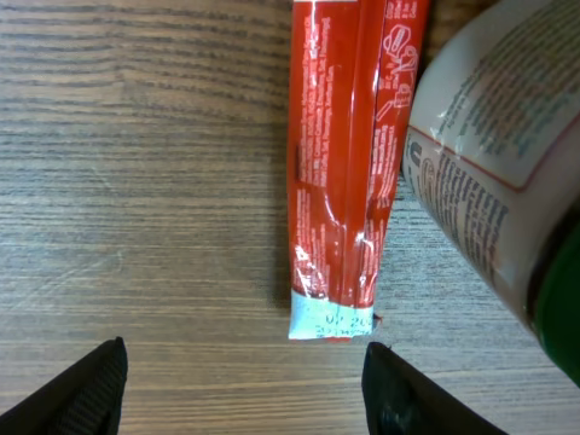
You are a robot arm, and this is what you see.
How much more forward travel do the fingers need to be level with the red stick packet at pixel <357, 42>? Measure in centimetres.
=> It's 2.6 centimetres.
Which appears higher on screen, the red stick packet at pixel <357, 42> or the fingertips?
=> The red stick packet at pixel <357, 42> is higher in the shot.
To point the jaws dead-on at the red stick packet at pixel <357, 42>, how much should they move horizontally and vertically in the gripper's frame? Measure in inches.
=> The gripper should go 1.0 inches right and 2.8 inches up.
